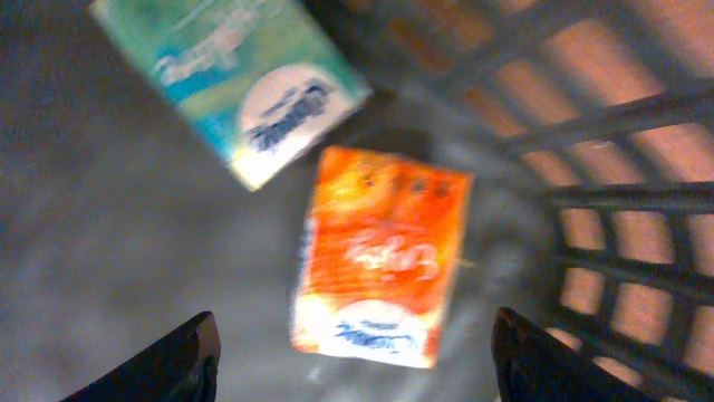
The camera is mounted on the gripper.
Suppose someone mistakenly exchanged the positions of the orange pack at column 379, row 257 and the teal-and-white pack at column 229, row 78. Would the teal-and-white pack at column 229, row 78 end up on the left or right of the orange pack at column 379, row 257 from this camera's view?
right
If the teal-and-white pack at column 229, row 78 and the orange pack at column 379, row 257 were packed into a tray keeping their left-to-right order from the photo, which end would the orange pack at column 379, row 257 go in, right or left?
right
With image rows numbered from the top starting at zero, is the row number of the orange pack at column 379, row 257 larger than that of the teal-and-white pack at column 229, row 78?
yes
